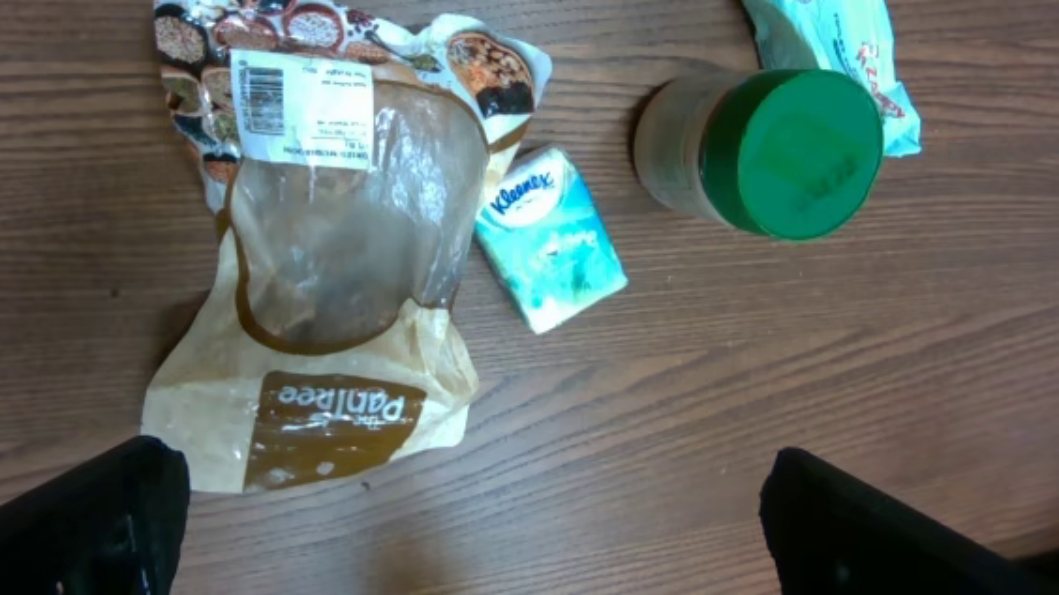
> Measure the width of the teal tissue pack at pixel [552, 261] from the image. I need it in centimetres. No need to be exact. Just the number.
5
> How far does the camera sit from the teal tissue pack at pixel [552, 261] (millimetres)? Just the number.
278
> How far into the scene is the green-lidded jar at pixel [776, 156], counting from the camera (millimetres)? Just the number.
229
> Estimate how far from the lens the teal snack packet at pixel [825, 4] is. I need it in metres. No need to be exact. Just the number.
0.28
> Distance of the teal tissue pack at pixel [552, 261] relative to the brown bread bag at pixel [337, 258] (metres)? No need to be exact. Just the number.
0.10
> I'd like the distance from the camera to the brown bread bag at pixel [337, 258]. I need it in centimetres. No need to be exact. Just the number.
25
